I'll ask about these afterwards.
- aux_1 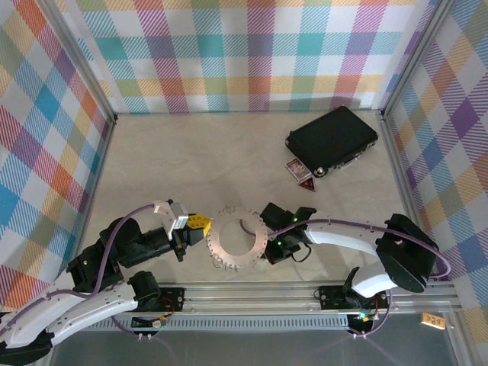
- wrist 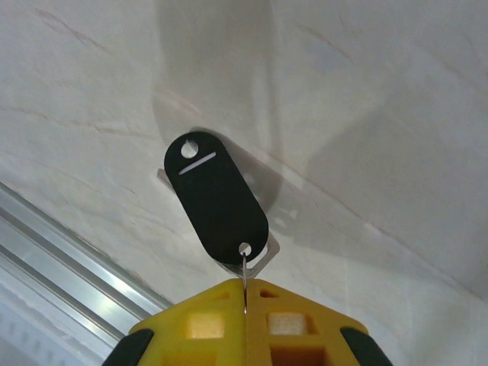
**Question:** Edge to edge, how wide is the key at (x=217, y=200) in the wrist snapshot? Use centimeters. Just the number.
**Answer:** 2.2

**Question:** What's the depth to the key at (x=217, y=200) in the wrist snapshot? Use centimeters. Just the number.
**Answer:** 9.6

